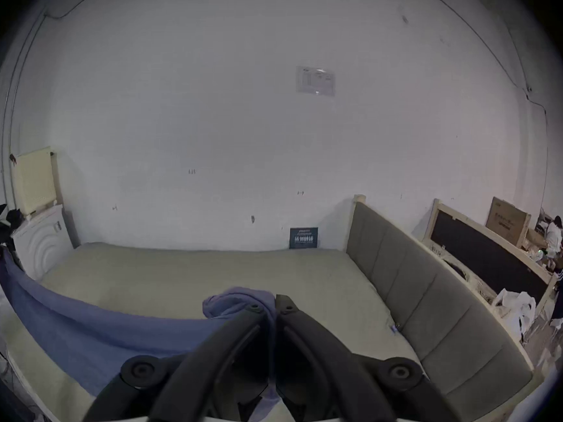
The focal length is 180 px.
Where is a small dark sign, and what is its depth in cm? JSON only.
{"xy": [302, 237], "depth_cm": 111.8}
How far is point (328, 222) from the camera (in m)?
1.098
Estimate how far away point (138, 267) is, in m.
0.824
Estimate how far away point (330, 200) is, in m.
1.046
